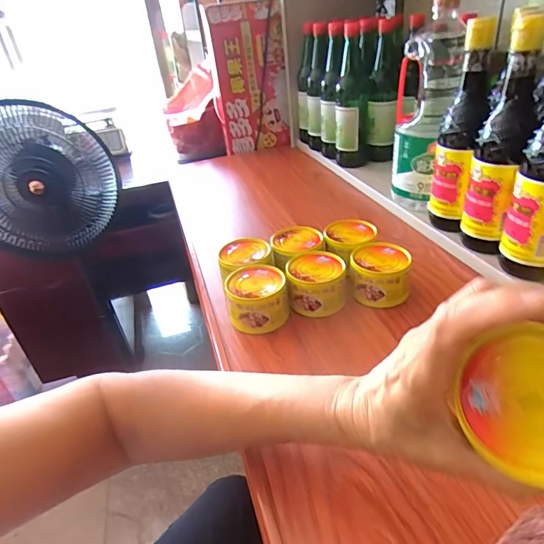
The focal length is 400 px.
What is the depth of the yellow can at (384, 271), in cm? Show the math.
Edges: (380, 241), (380, 308)
Real size ≈ 8.3 cm
Size in pixels = 308 - 241 = 67 px
Distance = focal length · real size / size in pixels = 400 · 8.3 / 67 = 49.6 cm
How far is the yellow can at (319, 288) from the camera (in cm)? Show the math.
Edges: (315, 251), (315, 318)
Real size ≈ 8.3 cm
Size in pixels = 318 - 251 = 67 px
Distance = focal length · real size / size in pixels = 400 · 8.3 / 67 = 49.6 cm
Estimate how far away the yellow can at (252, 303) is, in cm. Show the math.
Edges: (256, 264), (256, 334)
Real size ≈ 8.5 cm
Size in pixels = 334 - 264 = 70 px
Distance = focal length · real size / size in pixels = 400 · 8.5 / 70 = 48.6 cm
